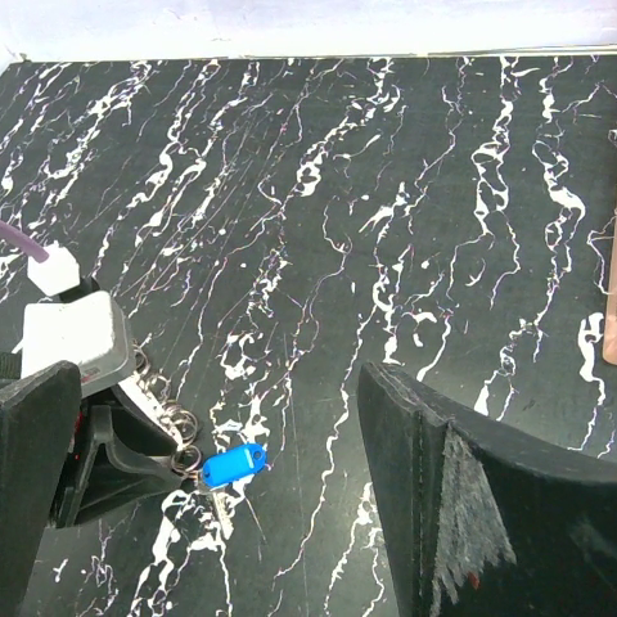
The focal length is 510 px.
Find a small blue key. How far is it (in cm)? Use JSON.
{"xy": [242, 462], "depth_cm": 36.3}
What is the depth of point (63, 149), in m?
0.631
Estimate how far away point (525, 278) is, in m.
0.373
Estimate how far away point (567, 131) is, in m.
0.426
